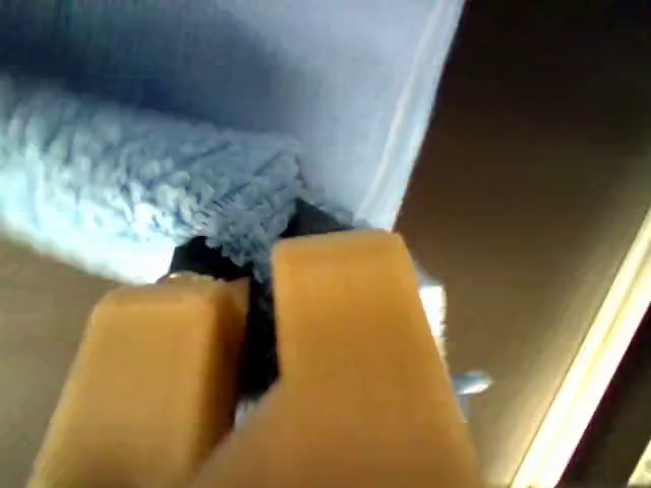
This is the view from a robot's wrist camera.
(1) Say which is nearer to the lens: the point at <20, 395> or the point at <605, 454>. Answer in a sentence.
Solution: Of the point at <20, 395> and the point at <605, 454>, the lower depth value goes to the point at <20, 395>.
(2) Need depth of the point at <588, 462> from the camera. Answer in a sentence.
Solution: Seen from the camera, the point at <588, 462> lies at a depth of 18.5 inches.
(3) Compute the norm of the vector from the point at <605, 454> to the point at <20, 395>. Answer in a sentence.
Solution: The straight-line distance between the point at <605, 454> and the point at <20, 395> is 18.3 inches.
